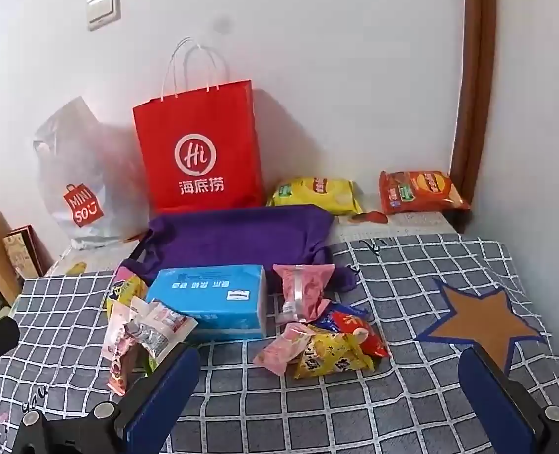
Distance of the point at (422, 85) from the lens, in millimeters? Close to 567 millimeters.
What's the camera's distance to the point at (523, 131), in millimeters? Close to 415 millimeters.
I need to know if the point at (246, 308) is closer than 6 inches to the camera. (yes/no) no
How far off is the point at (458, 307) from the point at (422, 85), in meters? The distance is about 0.483 meters.
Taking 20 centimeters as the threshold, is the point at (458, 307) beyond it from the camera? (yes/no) yes
